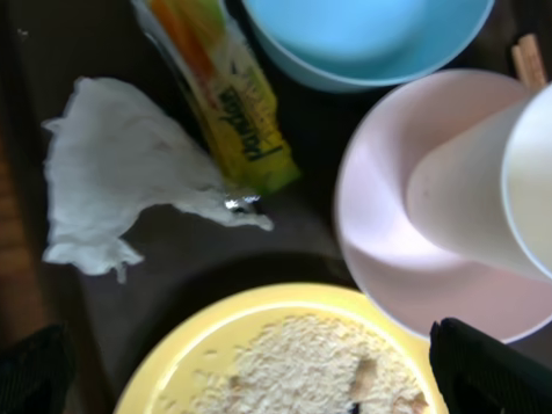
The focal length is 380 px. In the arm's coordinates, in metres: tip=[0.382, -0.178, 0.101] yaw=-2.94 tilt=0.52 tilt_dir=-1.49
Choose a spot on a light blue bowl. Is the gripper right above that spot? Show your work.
Light blue bowl: at (349, 45)
Going straight down, the gripper lands at: (232, 285)
Offset right in the picture ≈ 0.064 m
Offset up in the picture ≈ 0.131 m
Picture right, in the arm's axes = (cos(yaw), sin(yaw)) = (cos(-2.94), sin(-2.94)) = (-0.980, -0.200)
Picture up, in the arm's axes = (-sin(yaw), cos(yaw)) = (0.200, -0.980)
Move = offset right × picture right + offset up × picture up = 0.064 × (-0.980, -0.200) + 0.131 × (0.200, -0.980) = (-0.037, -0.141) m
Target = tip + move = (0.382, -0.178) + (-0.037, -0.141) = (0.345, -0.319) m
Distance to move = √((-0.037)² + (-0.141)²) = 0.146 m
Lined up (within 0.02 m)? 0.146 ≥ 0.02, so no
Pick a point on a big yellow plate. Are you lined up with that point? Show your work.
Big yellow plate: at (223, 328)
Going straight down, the gripper lands at: (232, 285)
Offset right in the picture ≈ -0.005 m
Offset up in the picture ≈ -0.023 m
Picture right, in the arm's axes = (cos(yaw), sin(yaw)) = (cos(-2.94), sin(-2.94)) = (-0.980, -0.200)
Picture up, in the arm's axes = (-sin(yaw), cos(yaw)) = (0.200, -0.980)
Move = offset right × picture right + offset up × picture up = -0.005 × (-0.980, -0.200) + (-0.023) × (0.200, -0.980) = (0.000, 0.024) m
Target = tip + move = (0.382, -0.178) + (0.000, 0.024) = (0.382, -0.154) m
Distance to move = √(0.000² + 0.024²) = 0.024 m
Lined up (within 0.02 m)? 0.024 ≥ 0.02, so no
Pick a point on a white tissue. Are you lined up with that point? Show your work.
White tissue: at (126, 164)
Going straight down, the gripper lands at: (232, 285)
Offset right in the picture ≈ -0.050 m
Offset up in the picture ≈ 0.058 m
Picture right, in the arm's axes = (cos(yaw), sin(yaw)) = (cos(-2.94), sin(-2.94)) = (-0.980, -0.200)
Picture up, in the arm's axes = (-sin(yaw), cos(yaw)) = (0.200, -0.980)
Move = offset right × picture right + offset up × picture up = -0.050 × (-0.980, -0.200) + 0.058 × (0.200, -0.980) = (0.061, -0.047) m
Target = tip + move = (0.382, -0.178) + (0.061, -0.047) = (0.443, -0.225) m
Distance to move = √(0.061² + (-0.047)²) = 0.077 m
Lined up (within 0.02 m)? 0.077 ≥ 0.02, so no
